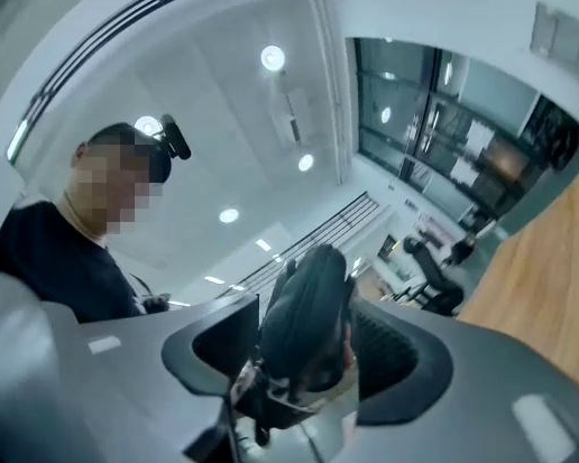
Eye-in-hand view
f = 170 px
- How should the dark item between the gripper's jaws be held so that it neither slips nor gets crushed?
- Firmly but gently, from both sides.
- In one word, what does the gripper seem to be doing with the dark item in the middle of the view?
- Grasping
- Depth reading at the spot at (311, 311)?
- About 0.3 feet
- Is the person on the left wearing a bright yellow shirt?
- No, the person's top is dark.
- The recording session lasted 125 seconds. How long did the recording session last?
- The recording session lasted 125 seconds.
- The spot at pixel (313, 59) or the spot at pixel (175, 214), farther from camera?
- The spot at pixel (175, 214)
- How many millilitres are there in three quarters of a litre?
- 750 millilitres
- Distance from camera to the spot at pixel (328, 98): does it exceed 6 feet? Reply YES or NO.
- YES
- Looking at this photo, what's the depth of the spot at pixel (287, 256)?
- About 16.6 feet
